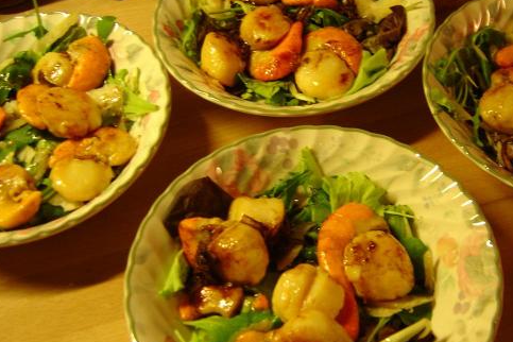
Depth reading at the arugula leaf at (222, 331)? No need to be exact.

46 cm.

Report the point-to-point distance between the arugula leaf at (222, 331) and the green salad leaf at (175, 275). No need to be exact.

4 cm.

